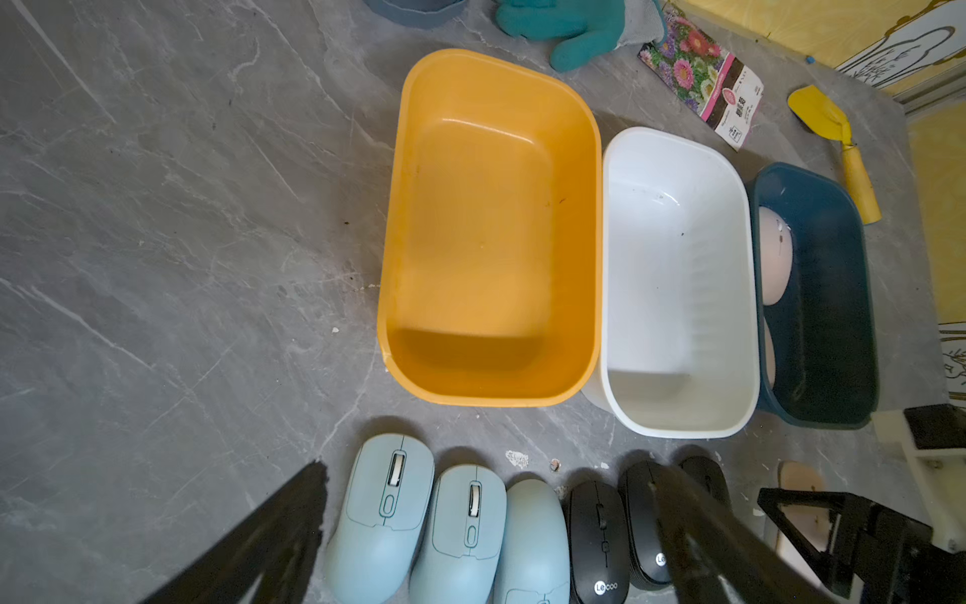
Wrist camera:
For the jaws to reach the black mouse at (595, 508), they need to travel nine centimetres to the right, nineteen centimetres down and eleven centimetres forward.
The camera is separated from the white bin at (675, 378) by thirty-five centimetres.
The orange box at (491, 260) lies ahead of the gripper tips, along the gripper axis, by twenty-two centimetres.
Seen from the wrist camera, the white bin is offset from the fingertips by nineteen centimetres to the right.
